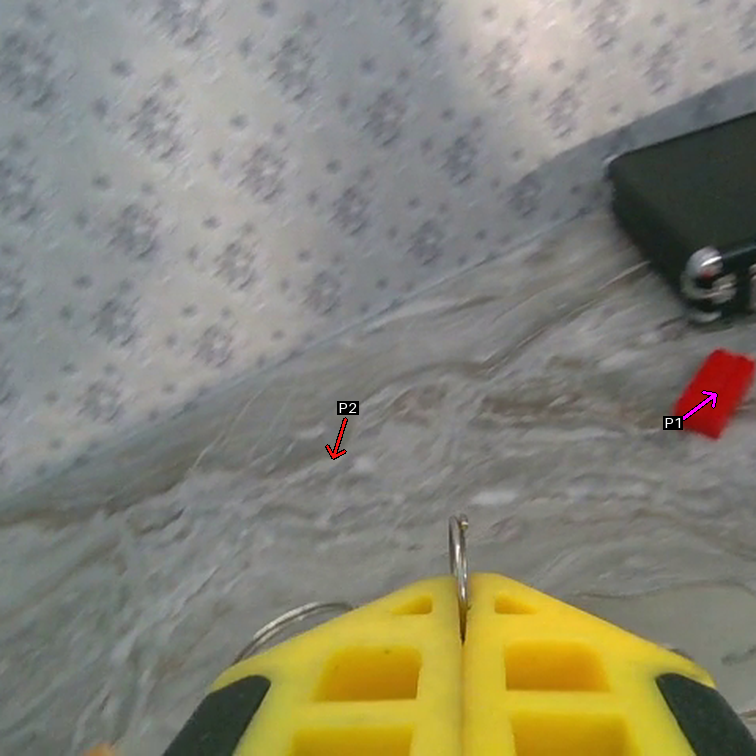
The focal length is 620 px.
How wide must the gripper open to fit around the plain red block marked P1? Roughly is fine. 35 millimeters.
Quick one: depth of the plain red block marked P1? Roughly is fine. 416 millimeters.
